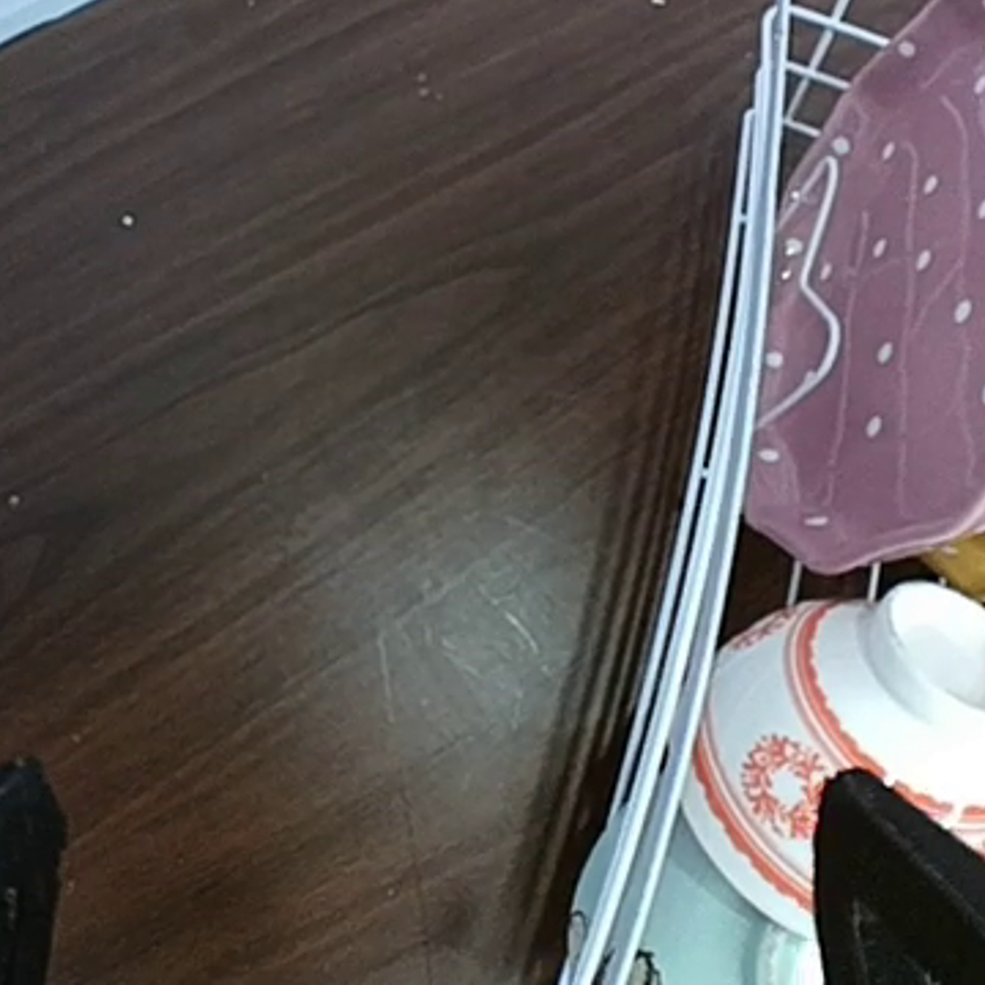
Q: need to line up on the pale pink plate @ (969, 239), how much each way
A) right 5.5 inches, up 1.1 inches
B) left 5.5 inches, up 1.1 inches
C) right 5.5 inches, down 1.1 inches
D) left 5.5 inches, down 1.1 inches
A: A
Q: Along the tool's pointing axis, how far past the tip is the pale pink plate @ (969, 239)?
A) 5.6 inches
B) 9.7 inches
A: A
